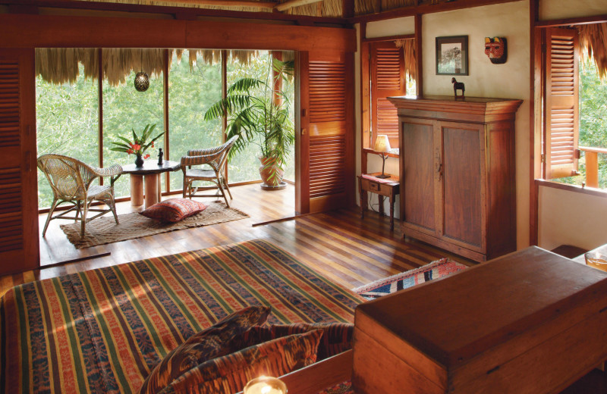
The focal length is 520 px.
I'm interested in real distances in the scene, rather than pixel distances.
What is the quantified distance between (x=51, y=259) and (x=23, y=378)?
303 cm

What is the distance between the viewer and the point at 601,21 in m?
3.84

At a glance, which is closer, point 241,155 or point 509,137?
point 509,137

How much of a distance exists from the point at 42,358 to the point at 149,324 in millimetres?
502

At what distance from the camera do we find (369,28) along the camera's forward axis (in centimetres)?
626

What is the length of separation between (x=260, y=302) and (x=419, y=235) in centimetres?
276

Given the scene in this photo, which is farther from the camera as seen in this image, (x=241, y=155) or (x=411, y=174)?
(x=241, y=155)

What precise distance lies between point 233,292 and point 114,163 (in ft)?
16.0

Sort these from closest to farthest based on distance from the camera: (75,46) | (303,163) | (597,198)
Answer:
1. (597,198)
2. (75,46)
3. (303,163)

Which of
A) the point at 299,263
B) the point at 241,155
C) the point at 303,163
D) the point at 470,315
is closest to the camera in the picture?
the point at 470,315

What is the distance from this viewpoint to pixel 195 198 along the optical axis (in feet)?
24.4

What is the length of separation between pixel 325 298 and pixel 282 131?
4943 mm

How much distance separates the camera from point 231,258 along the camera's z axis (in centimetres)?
352

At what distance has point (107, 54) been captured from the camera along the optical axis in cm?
689

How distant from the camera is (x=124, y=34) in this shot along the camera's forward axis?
16.6ft

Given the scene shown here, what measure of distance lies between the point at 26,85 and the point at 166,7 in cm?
156

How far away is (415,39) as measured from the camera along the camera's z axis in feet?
18.1

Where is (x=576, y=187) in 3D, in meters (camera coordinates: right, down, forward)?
(2.19, -0.08, 4.18)

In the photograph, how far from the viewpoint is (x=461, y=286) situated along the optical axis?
0.76 metres

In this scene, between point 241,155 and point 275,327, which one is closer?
point 275,327

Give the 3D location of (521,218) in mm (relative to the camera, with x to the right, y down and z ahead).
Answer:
(1963, 195, 4680)

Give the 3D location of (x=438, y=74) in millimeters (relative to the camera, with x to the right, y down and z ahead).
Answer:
(1393, -1267, 5379)

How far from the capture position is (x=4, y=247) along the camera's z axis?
4.58m
